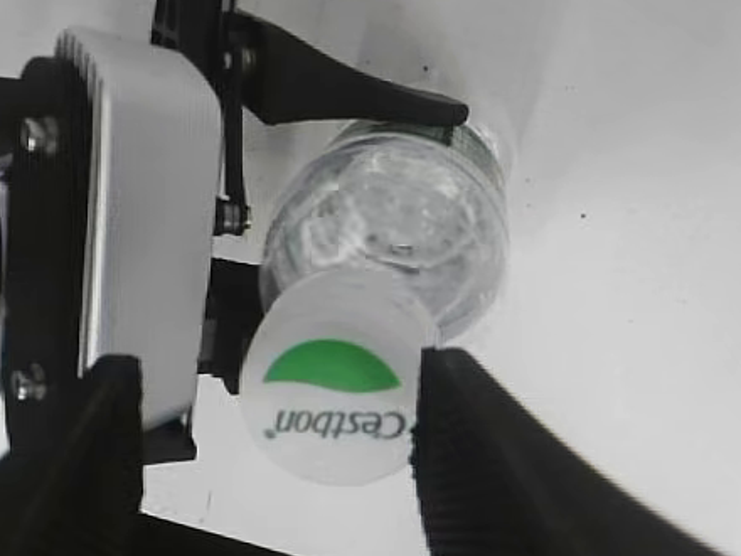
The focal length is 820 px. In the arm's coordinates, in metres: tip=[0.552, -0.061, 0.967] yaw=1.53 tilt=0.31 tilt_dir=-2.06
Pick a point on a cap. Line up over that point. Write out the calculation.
Cap: at (330, 395)
Going straight down, the gripper lands at: (299, 379)
Offset right in the picture ≈ 0.005 m
Offset up in the picture ≈ -0.002 m
Picture right, in the arm's axes = (cos(yaw), sin(yaw)) = (cos(1.53), sin(1.53)) = (0.041, 0.999)
Picture up, in the arm's axes = (-sin(yaw), cos(yaw)) = (-0.999, 0.041)
Move = offset right * picture right + offset up * picture up = 0.005 * (0.041, 0.999) + (-0.002) * (-0.999, 0.041) = (0.002, 0.005) m
Goal = tip + move = (0.552, -0.061) + (0.002, 0.005) = (0.554, -0.056) m
Length of the move = sqrt(0.002^2 + 0.005^2) = 0.005 m
Lined up already (within 0.02 m)? 0.005 < 0.02, so yes
